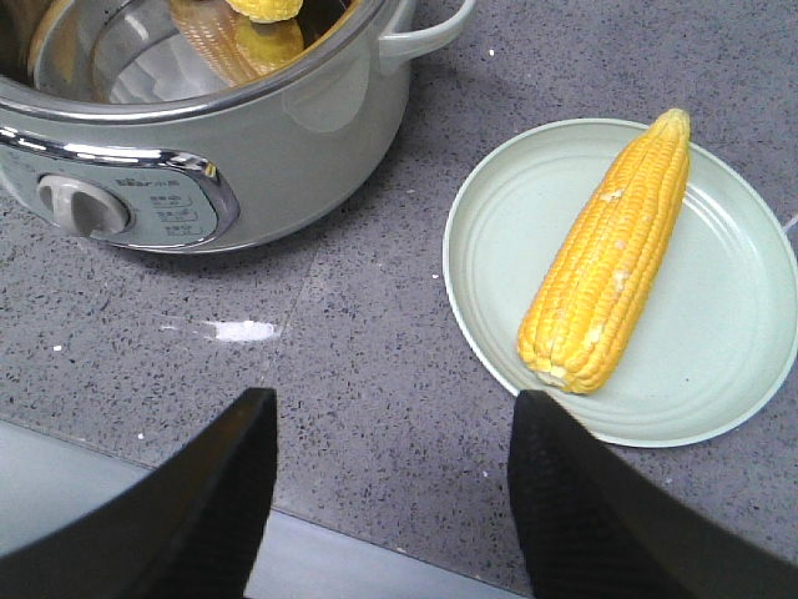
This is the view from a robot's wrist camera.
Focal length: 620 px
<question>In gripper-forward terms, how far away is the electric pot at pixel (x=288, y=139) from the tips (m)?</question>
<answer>~0.187 metres</answer>
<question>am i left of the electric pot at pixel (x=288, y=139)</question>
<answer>No</answer>
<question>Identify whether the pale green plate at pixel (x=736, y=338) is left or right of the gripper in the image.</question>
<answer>Right</answer>
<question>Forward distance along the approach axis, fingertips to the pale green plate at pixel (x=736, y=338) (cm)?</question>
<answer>~20.7 centimetres</answer>
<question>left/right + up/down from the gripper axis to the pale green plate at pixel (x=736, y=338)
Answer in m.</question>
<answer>0.188 metres to the right and 0.084 metres down</answer>
